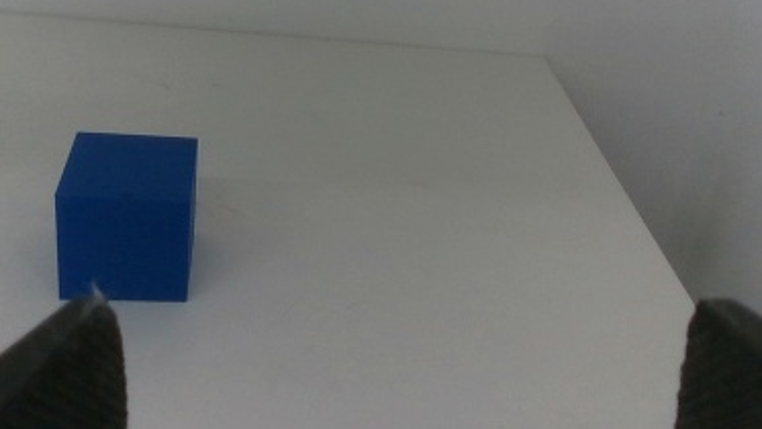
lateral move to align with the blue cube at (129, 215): Left: 10 cm
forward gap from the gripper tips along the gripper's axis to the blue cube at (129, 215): 23 cm
